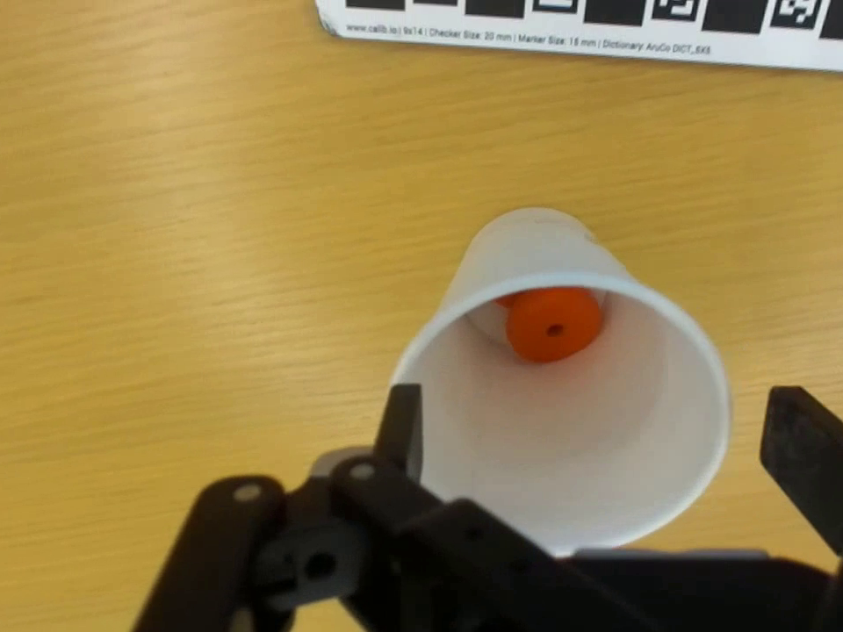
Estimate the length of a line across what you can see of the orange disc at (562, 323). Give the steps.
Physical span ≈ 3.8 cm
Edges: (505, 331), (602, 318)
Span in pixels = √((602 - 505)² + (331 - 318)²) = 98 px
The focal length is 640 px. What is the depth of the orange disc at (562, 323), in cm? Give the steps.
Distance = focal length · physical span / span in pixels = 640 · 3.8 / 98 = 24.8 cm
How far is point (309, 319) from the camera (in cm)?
27.4
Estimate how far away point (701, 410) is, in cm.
17.7
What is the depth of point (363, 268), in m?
0.26
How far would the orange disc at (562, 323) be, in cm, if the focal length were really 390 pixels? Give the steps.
Distance = focal length · physical span / span in pixels = 390 · 3.8 / 98 = 15.1 cm
